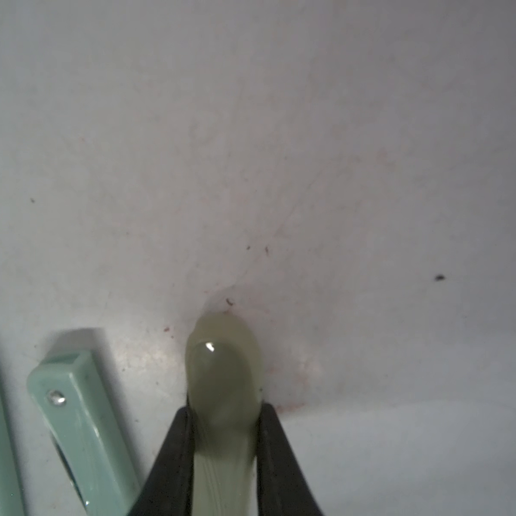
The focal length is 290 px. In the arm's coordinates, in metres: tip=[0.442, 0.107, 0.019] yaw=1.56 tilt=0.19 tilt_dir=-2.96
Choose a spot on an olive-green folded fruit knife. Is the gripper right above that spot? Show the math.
Olive-green folded fruit knife: pixel (220, 357)
Spot straight below the gripper: (225, 423)
Error right in the image ~ -0.002 m
Error up in the image ~ 0.026 m
Image right, in the arm's axes = (cos(yaw), sin(yaw)) = (cos(1.56), sin(1.56)) = (0.011, 1.000)
Image up, in the arm's axes = (-sin(yaw), cos(yaw)) = (-1.000, 0.011)
Move = error right * image right + error up * image up = -0.002 * (0.011, 1.000) + 0.026 * (-1.000, 0.011) = (-0.026, -0.002) m
Goal = tip + move = (0.442, 0.107) + (-0.026, -0.002) = (0.416, 0.105) m
Distance to move = sqrt((-0.026)**2 + (-0.002)**2) = 0.026 m
Lined up (within 0.02 m)? 0.026 >= 0.02, so no
